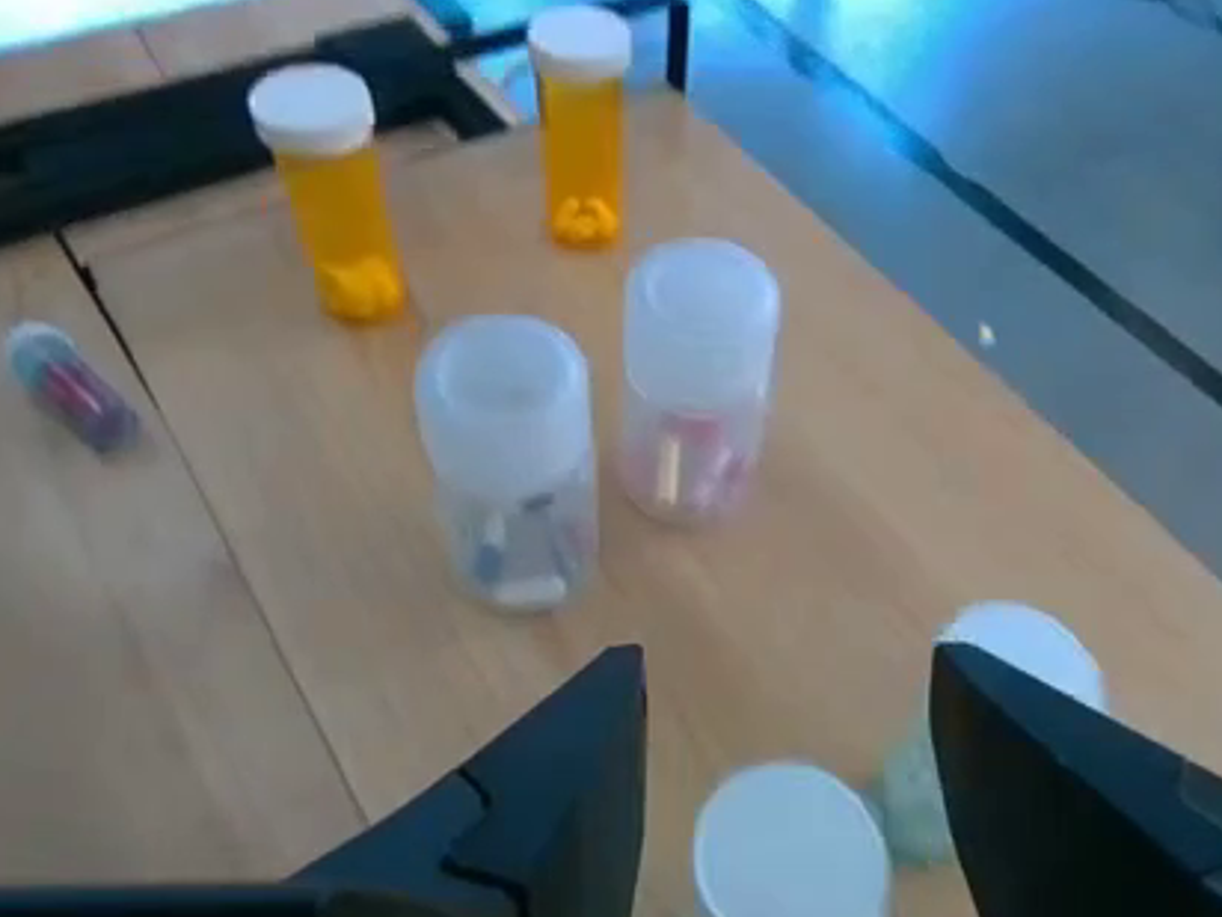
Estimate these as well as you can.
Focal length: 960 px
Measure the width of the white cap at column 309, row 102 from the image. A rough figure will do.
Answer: 3 cm.
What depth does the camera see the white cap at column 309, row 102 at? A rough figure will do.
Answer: 22 cm.
